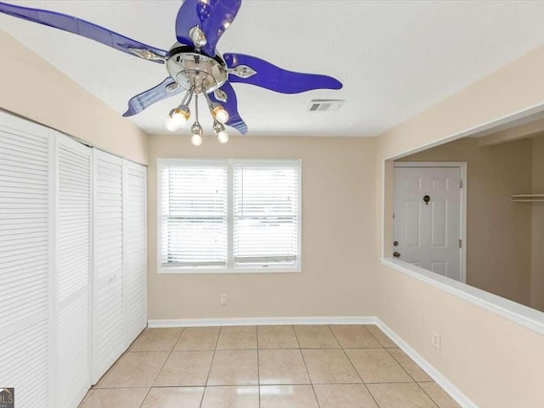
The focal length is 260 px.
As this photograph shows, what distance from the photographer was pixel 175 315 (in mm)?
3308

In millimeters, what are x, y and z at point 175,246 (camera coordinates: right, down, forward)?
(-1240, 552, 3310)

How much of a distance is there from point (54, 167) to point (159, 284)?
2064 mm

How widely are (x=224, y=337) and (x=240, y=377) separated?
2.44 feet

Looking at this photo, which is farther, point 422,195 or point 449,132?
point 422,195

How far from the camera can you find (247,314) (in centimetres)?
340

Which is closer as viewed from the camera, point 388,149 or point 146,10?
point 146,10

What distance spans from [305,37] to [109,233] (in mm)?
2248

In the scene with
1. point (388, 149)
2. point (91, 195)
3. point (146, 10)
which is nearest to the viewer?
point (146, 10)

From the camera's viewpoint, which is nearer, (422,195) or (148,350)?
(148,350)

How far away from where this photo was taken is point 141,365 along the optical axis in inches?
98.0

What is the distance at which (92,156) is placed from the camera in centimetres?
210

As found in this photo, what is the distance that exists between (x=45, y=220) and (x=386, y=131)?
3.40 m

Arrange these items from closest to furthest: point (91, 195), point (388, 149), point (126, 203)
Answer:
point (91, 195)
point (126, 203)
point (388, 149)

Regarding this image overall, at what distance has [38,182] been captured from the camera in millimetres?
1528

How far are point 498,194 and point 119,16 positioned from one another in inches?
168

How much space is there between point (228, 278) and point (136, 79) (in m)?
2.44

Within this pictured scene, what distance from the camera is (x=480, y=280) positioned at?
3445 mm

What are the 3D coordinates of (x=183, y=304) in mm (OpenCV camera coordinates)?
(-1142, 1285, 3315)

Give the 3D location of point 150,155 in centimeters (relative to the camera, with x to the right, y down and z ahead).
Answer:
(-154, -61, 326)

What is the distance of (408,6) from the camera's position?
1.20 meters

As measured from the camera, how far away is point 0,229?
4.26 feet

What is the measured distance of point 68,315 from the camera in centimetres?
179
